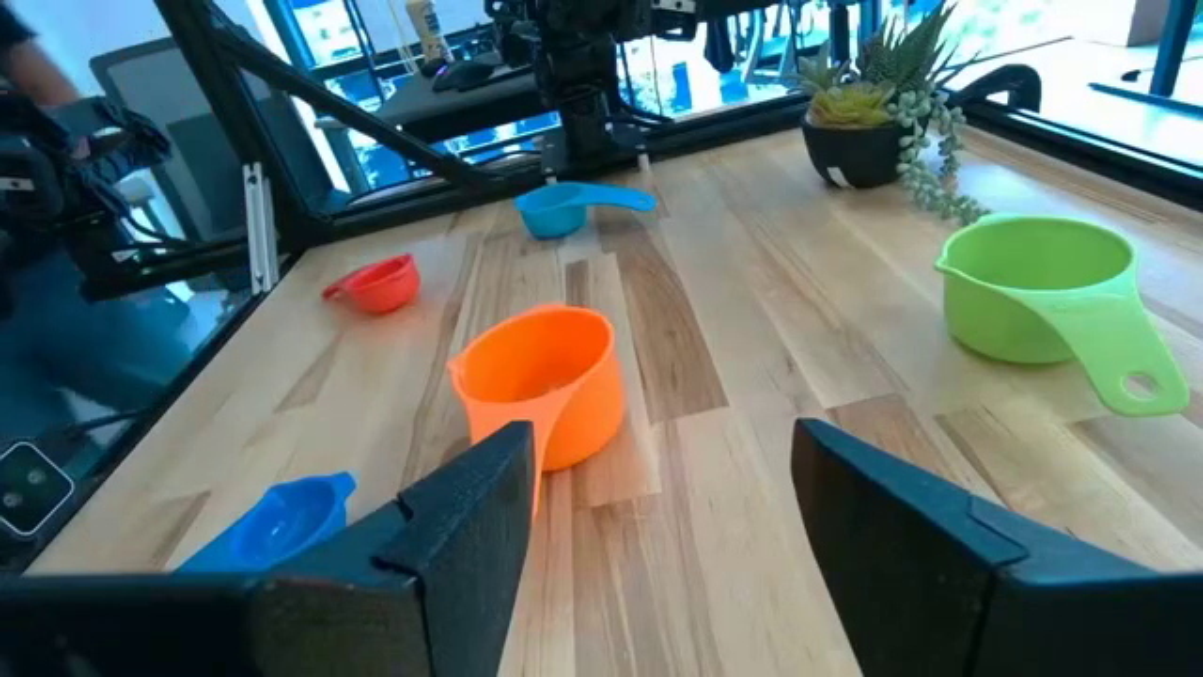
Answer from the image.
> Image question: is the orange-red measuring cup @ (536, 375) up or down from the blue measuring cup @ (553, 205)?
down
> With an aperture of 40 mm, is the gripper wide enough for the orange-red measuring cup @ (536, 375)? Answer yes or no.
no
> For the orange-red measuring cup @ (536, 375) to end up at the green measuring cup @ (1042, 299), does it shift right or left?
right
